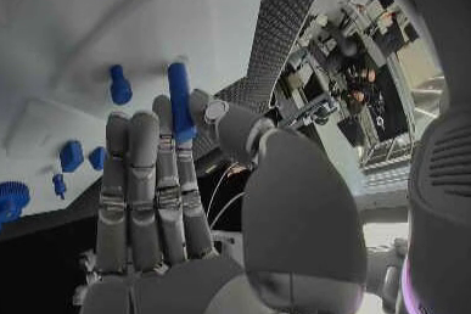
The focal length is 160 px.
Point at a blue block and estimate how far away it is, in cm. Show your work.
Location: (71, 155)
Endpoints: (71, 140), (71, 172)
Size in pixels = 172 − 140 = 32 px
Actual size ≈ 2.3 cm
Distance = focal length × actual size / size in pixels = 160 × 2.3 / 32 = 11.5 cm
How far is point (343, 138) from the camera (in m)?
2.365
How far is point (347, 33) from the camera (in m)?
1.436
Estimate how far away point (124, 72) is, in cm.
9.7
